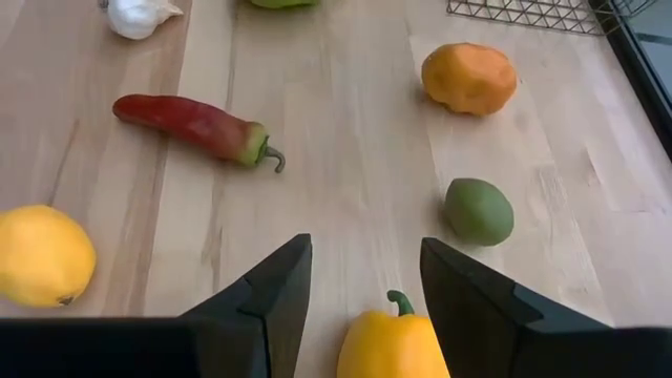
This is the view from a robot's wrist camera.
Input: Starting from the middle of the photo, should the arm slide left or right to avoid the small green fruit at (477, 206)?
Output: Left
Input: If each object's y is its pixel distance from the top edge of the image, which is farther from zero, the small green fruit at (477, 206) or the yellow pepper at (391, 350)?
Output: The yellow pepper
